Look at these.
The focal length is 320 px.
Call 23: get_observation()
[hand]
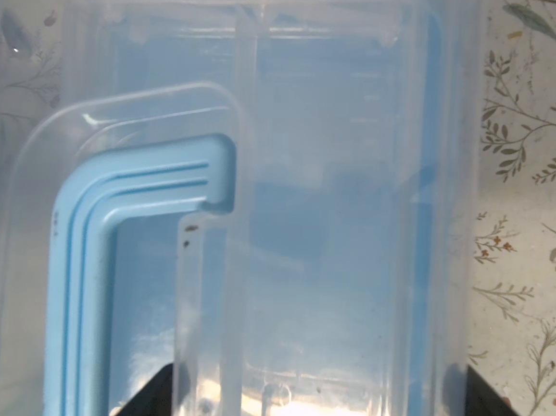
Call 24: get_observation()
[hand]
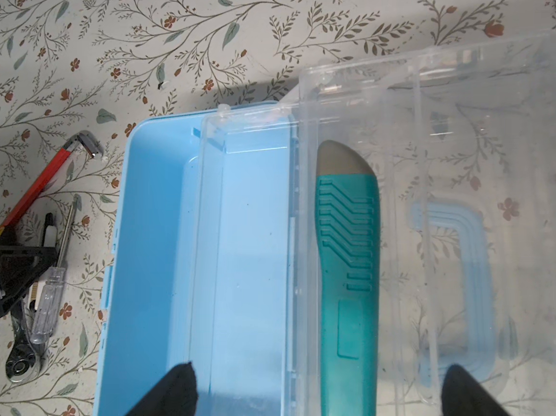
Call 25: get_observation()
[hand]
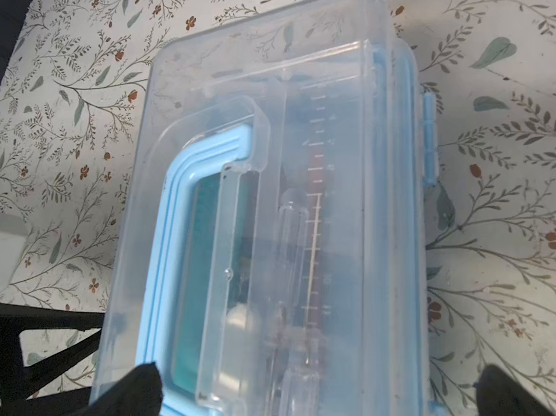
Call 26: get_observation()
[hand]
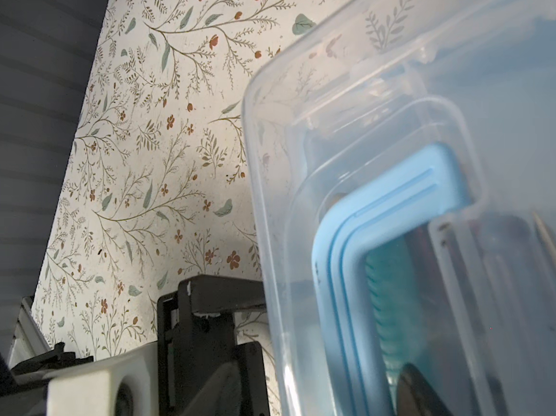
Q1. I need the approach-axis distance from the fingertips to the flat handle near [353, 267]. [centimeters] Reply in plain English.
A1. Moving straight along its axis, the tool tip reaches the level of the flat handle near [353, 267] after 2.0 centimeters.

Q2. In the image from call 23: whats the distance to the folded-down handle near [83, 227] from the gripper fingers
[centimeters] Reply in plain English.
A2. The distance from the fingertips to the folded-down handle near [83, 227] is 7.8 centimeters.

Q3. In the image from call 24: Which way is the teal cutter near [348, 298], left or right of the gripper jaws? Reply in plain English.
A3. The lateral correction needed for the teal cutter near [348, 298] is to the right.

